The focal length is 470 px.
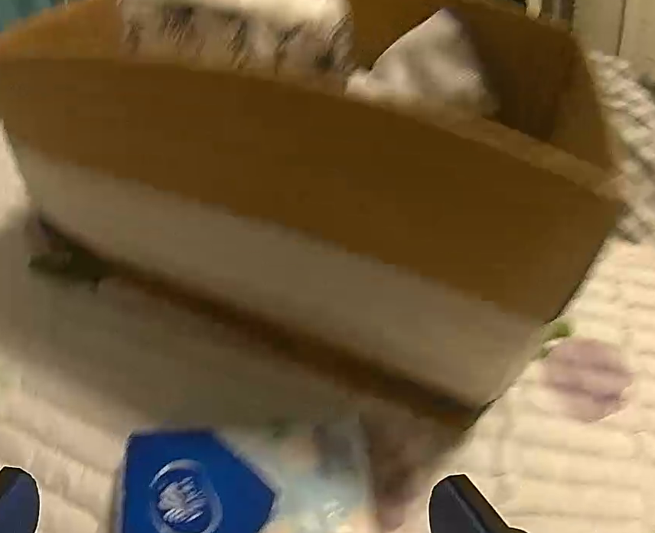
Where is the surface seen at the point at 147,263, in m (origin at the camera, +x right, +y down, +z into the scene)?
(-0.066, -0.002, 0.166)

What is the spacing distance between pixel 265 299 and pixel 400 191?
64mm

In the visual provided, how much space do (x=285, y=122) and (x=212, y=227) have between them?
1.78 inches

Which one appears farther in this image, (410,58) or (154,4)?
(410,58)

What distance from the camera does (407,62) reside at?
0.740ft

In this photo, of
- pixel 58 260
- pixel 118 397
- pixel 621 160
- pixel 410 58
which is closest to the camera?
pixel 621 160

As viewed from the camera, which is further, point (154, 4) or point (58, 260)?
point (58, 260)

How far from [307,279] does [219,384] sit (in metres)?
0.059

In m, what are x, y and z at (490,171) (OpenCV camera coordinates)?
(0.035, -0.020, 0.095)

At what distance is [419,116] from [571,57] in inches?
6.85

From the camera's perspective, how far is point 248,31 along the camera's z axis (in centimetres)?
12.7

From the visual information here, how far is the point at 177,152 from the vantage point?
124 mm

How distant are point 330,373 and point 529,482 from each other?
8.6cm

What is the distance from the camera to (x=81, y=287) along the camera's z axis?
19.1 cm

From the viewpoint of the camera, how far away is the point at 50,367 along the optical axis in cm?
16.0

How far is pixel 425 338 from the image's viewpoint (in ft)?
0.439

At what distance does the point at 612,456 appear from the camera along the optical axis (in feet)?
0.494

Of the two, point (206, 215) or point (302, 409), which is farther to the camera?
point (302, 409)

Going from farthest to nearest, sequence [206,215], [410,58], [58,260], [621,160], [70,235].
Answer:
[410,58], [58,260], [70,235], [206,215], [621,160]

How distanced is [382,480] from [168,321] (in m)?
0.104

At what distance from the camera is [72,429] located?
0.469 ft

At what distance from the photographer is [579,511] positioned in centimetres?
13.4

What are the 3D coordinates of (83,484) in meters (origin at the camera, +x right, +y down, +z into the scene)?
(-0.080, 0.072, 0.130)
